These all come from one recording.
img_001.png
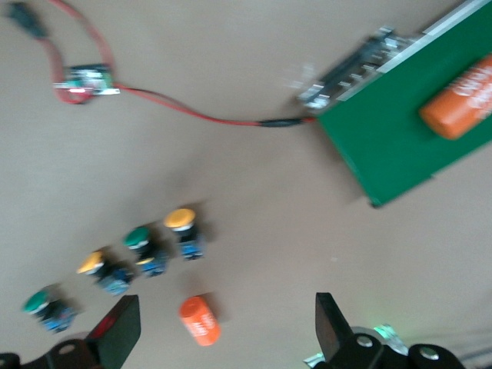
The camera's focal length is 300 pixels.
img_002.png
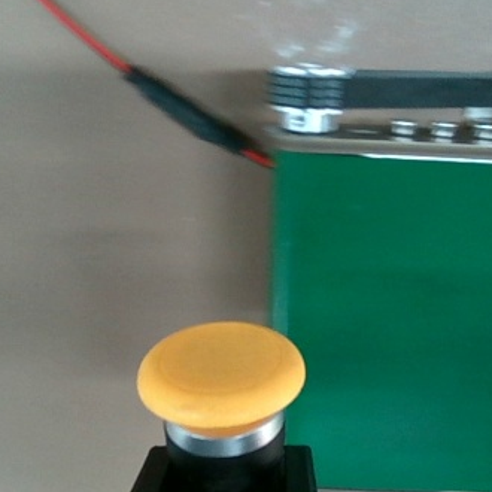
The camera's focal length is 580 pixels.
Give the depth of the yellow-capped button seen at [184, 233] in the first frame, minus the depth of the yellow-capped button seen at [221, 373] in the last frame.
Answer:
31.1 centimetres
